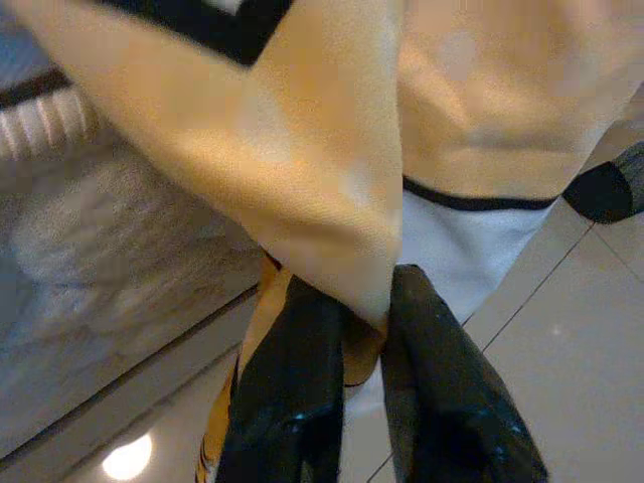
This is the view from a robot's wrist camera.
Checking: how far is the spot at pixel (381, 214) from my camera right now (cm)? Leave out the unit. 6.8
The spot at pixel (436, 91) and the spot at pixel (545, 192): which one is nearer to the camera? spot at pixel (436, 91)
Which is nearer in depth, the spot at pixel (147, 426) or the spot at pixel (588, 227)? spot at pixel (147, 426)
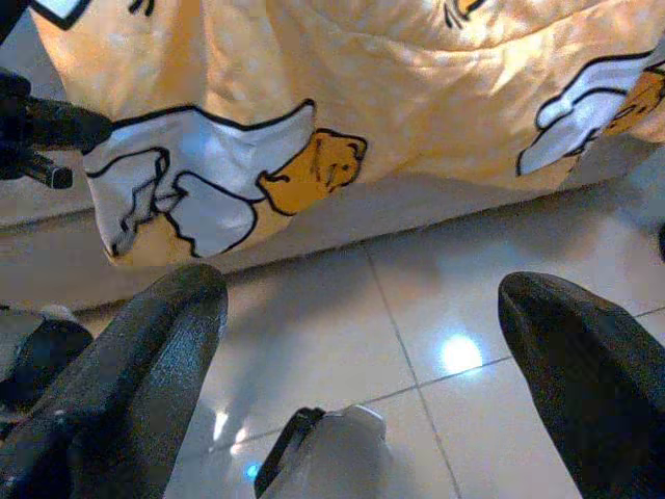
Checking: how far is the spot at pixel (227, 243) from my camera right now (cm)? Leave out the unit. 48.5
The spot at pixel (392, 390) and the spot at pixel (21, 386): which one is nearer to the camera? spot at pixel (21, 386)
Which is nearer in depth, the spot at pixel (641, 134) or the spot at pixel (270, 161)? spot at pixel (270, 161)
